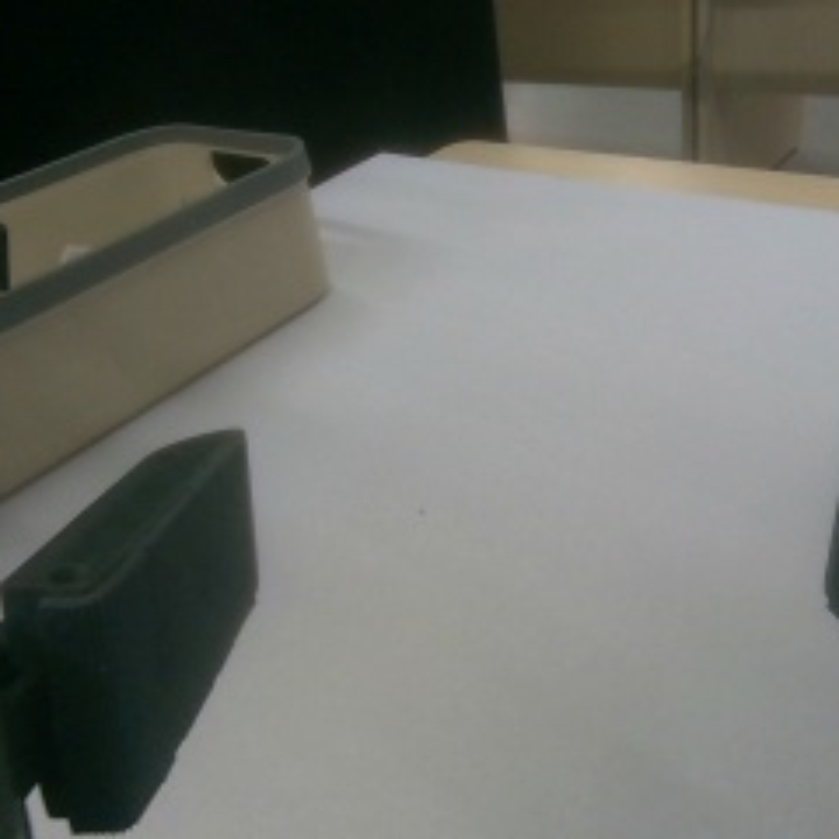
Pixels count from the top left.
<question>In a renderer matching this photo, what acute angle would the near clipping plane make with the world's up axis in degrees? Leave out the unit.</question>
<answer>36</answer>
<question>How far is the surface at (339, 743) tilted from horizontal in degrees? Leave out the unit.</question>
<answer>0</answer>
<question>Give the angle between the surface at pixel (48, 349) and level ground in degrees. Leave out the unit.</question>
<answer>86</answer>
